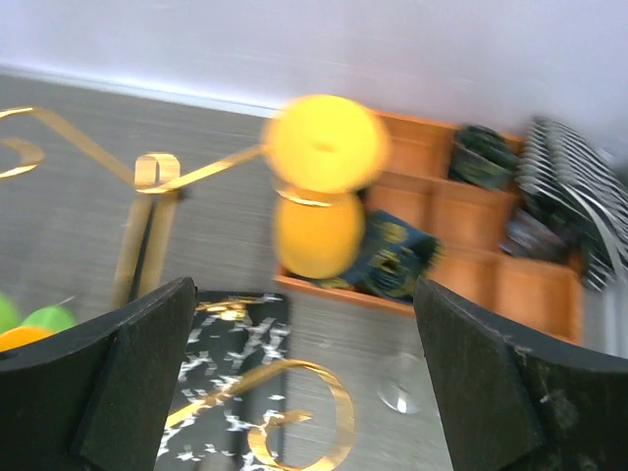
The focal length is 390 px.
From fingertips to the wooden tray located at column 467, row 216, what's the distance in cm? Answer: About 42.8 cm.
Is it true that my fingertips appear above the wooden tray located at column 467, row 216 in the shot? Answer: No.
